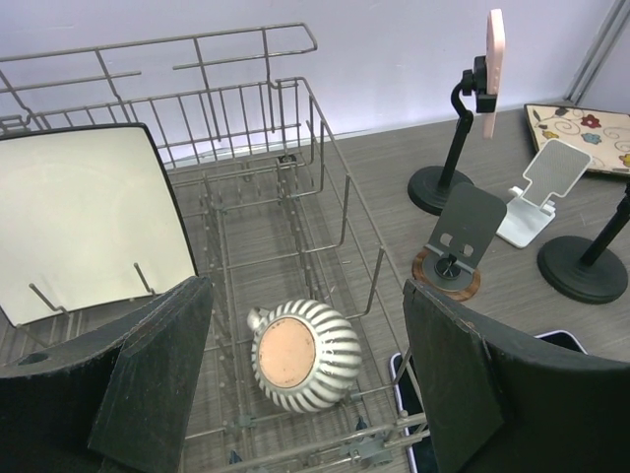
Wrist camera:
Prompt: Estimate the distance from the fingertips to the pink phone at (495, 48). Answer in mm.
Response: 400 mm

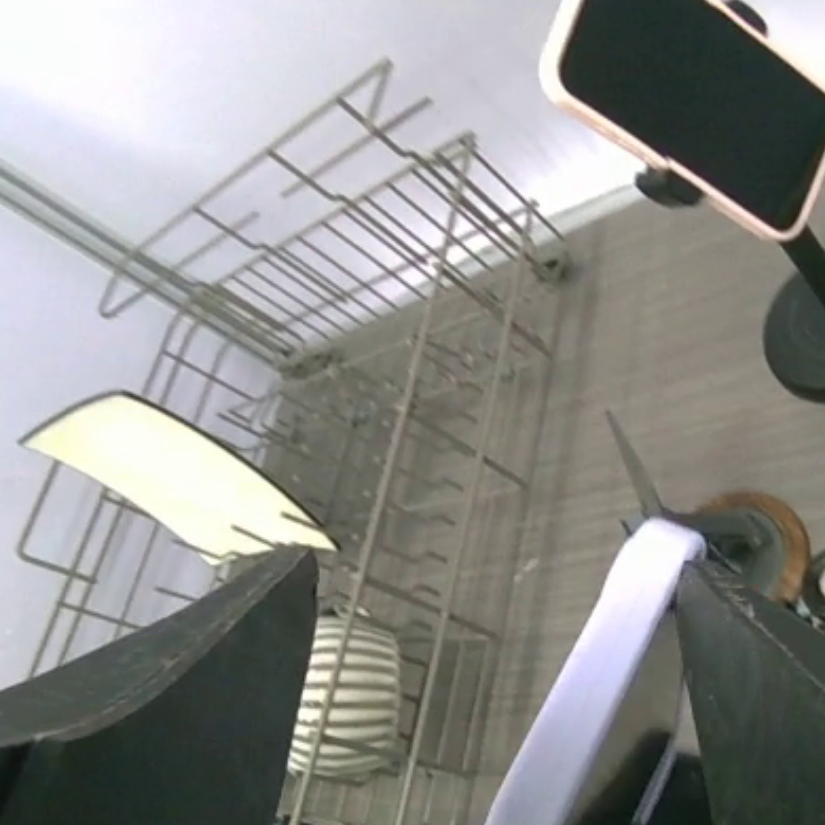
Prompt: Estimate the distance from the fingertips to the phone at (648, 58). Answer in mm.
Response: 285 mm

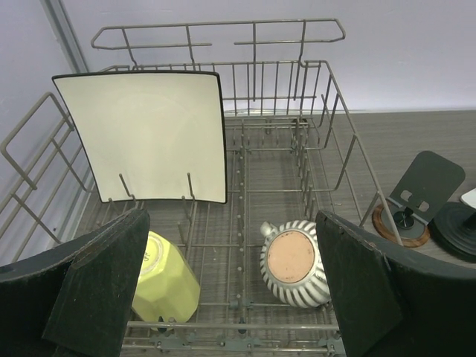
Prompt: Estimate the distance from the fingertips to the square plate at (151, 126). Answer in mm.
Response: 299 mm

